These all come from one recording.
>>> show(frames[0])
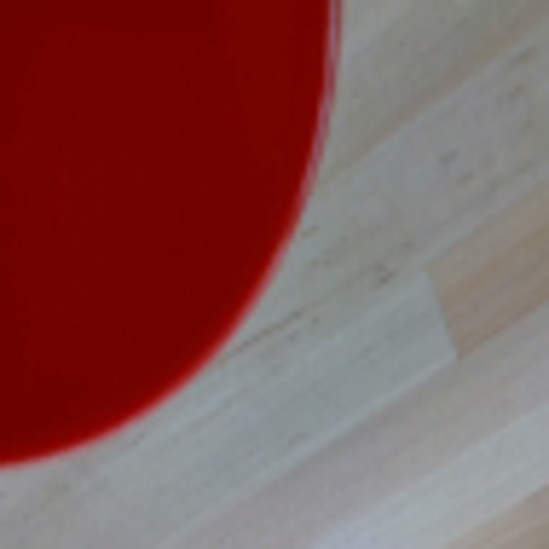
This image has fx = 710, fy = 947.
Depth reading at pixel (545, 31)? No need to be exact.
17 cm.
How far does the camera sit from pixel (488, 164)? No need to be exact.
18 cm.
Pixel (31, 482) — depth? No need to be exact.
21 cm.
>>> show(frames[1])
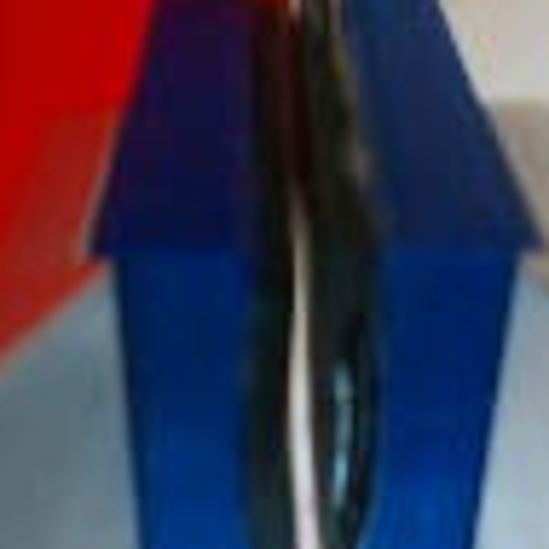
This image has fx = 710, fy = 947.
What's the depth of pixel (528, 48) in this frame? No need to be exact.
26 cm.
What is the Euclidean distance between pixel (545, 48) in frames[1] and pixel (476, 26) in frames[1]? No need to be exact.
3 cm.
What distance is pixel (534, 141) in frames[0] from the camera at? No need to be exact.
18 cm.
